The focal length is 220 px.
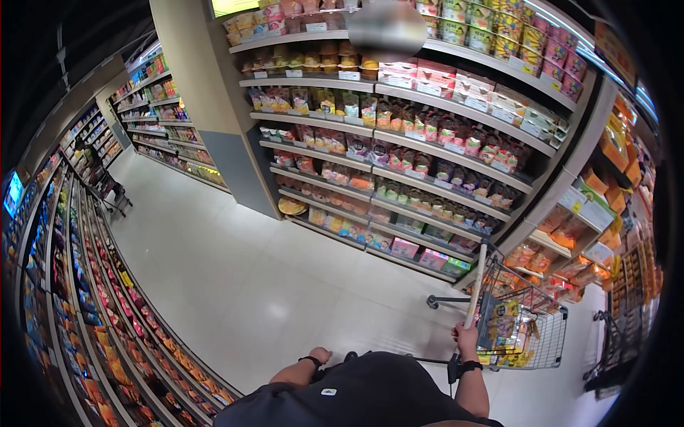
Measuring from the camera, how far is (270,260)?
1.77m

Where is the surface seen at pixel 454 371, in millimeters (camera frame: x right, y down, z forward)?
(349, 461, 451)

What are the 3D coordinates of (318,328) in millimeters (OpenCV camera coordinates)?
(-127, 850, 1488)

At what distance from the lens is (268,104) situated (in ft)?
3.52

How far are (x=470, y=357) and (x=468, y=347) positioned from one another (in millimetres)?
39

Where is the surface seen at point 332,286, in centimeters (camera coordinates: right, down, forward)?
(-2.5, 56.1, 165.5)

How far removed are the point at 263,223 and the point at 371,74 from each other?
1618 mm

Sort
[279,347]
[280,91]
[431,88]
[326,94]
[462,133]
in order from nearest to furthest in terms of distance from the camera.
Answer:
[431,88] < [462,133] < [326,94] < [280,91] < [279,347]

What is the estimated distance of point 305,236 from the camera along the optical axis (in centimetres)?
190.4

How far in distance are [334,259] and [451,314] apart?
3.465 ft

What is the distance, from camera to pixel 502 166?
724 mm

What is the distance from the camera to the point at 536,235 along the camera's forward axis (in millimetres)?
768

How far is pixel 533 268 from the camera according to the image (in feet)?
3.00

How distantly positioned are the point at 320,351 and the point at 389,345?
3.027ft

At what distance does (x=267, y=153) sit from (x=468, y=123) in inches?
48.86

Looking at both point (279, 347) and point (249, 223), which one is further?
point (249, 223)

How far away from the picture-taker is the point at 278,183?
5.625ft

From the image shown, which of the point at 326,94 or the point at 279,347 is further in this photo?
the point at 279,347

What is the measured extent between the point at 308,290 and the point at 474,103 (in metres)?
1.63

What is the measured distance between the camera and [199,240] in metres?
1.97

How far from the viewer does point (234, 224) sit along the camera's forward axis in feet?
6.46

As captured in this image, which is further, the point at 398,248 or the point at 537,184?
the point at 398,248

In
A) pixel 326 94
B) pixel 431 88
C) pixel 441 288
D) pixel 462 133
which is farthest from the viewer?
pixel 441 288
